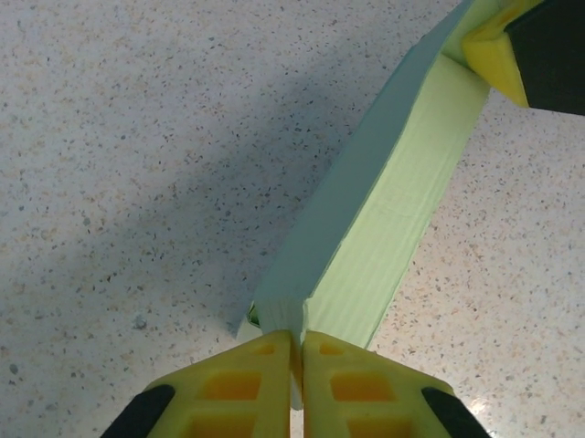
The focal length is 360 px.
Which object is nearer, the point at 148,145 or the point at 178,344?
the point at 178,344

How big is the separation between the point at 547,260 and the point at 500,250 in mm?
36

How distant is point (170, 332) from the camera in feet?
0.660

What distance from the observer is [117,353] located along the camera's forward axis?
193 mm

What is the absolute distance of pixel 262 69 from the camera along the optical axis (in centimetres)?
27.9

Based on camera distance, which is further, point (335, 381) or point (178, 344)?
point (178, 344)

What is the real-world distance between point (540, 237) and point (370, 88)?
172mm

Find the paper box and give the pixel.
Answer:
[388,214]

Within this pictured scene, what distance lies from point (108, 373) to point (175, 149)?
0.468 ft

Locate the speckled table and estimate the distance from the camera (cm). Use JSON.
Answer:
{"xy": [120, 109], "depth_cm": 24.8}

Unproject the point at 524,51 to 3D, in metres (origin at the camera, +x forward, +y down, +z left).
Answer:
(0.126, -0.060, -0.083)

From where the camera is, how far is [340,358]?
7.4cm

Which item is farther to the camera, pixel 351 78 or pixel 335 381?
pixel 351 78

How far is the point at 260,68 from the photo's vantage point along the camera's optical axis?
0.279m

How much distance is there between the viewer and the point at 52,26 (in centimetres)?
26.5

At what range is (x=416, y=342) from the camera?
8.62 inches

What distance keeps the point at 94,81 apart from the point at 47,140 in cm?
5.5

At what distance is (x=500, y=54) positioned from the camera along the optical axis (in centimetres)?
13.2

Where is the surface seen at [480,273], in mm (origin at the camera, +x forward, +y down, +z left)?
(243, 38, -129)
